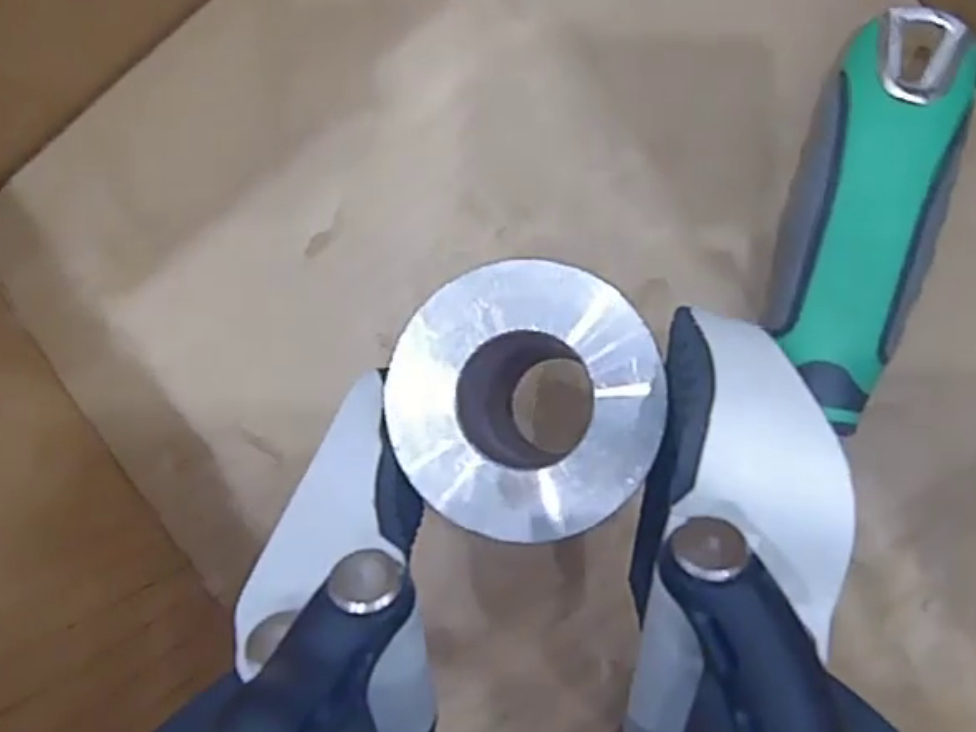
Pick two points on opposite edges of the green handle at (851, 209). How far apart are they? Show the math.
Real size ≈ 3.0 cm
Opposite edges: (792, 191), (937, 237)
Size in pixels = √((937 − 792)² + (237 − 191)²) = 152 px
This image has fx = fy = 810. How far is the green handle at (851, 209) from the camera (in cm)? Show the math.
Distance = focal length × real size / size in pixels = 810 × 3.0 / 152 = 16.0 cm
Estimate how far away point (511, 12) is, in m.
0.182
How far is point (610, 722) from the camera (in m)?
0.194
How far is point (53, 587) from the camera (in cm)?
16.8
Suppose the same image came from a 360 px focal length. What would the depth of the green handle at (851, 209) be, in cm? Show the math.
Distance = focal length × real size / size in pixels = 360 × 3.0 / 152 = 7.1 cm
